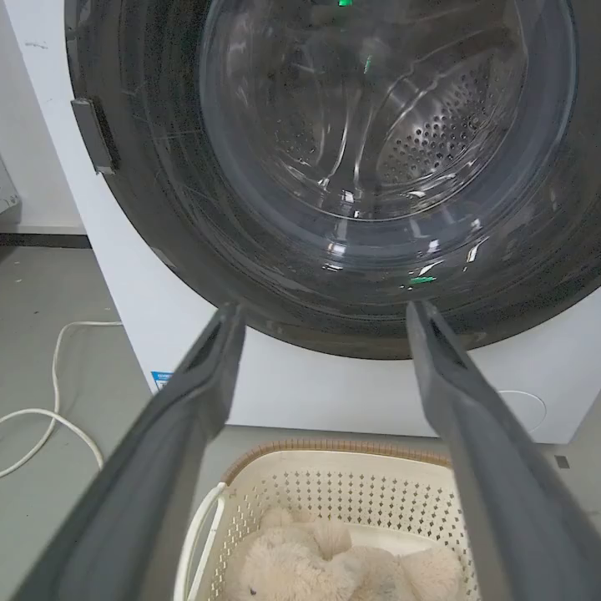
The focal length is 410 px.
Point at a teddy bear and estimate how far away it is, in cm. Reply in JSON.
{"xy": [286, 573], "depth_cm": 36.8}
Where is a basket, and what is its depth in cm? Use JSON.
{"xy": [376, 487], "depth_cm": 47.3}
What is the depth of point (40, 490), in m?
0.569
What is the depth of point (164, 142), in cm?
35.4
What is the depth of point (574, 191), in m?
0.334
